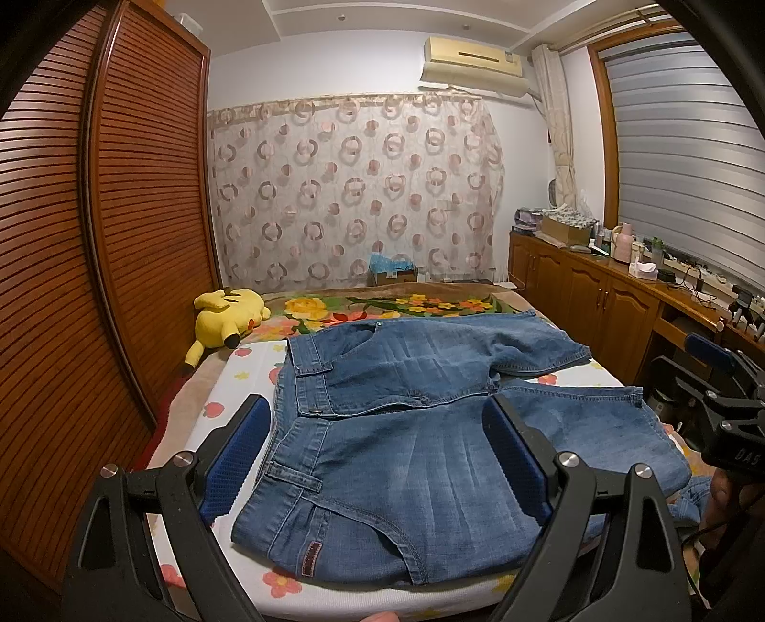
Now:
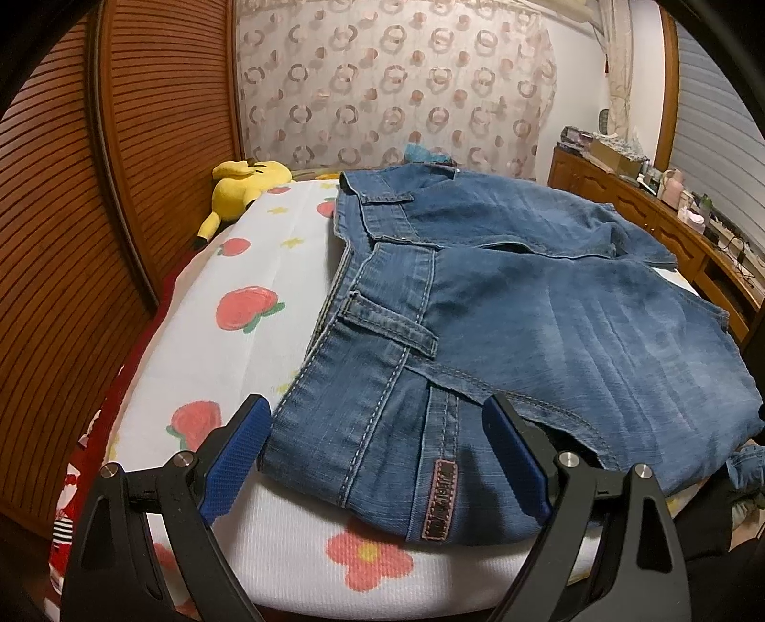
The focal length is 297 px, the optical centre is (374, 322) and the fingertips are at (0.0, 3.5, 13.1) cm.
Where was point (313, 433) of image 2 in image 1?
[254, 525]
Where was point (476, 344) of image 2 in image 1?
[348, 482]
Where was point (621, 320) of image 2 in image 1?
[481, 447]
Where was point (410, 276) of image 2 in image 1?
[307, 447]
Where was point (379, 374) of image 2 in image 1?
[287, 500]
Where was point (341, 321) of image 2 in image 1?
[266, 476]
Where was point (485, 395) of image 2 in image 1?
[347, 511]
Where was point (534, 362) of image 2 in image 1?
[381, 492]
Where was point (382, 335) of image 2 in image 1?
[288, 482]
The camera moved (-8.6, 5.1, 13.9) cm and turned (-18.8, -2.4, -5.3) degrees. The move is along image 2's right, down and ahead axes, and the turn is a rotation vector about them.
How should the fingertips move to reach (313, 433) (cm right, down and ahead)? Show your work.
Same point in image 1: (254, 525)
Lens distortion: too large to triangulate
Depth by eye ≈ 12.1 cm
Right of the camera ≈ -2.7 cm
Down from the camera ≈ 4.8 cm
From the fingertips = (right, down, depth) − fingertips = (-2.7, 4.8, 12.1) − (0.0, 3.5, 13.1) = (-2.7, 1.3, -1.0) cm
Between the fingers? maybe
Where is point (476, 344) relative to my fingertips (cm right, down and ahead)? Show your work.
Same point in image 1: (348, 482)
Lens distortion: too large to triangulate
Depth by eye ≈ 16.6 cm
Right of the camera ≈ 6.0 cm
Down from the camera ≈ 1.2 cm
From the fingertips = (right, down, depth) − fingertips = (6.0, 1.2, 16.6) − (0.0, 3.5, 13.1) = (6.0, -2.3, 3.5) cm
Between the fingers? no
